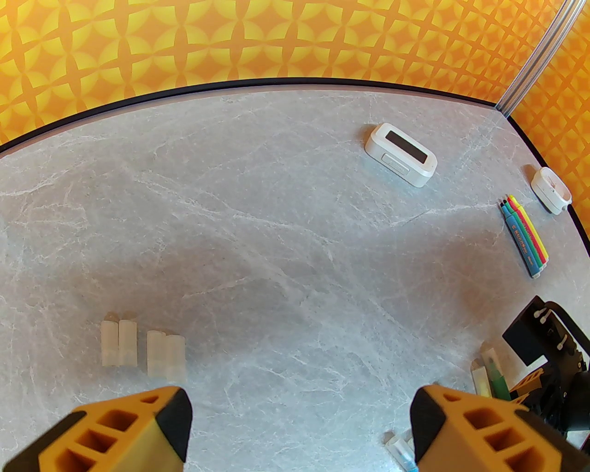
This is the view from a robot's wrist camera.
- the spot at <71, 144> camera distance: 11 in.
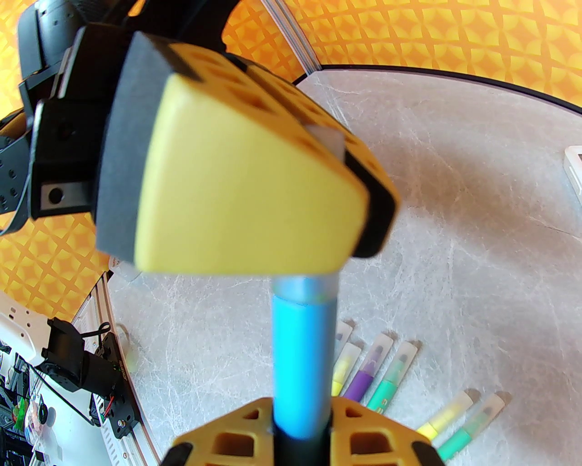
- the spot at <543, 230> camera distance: 9 in.
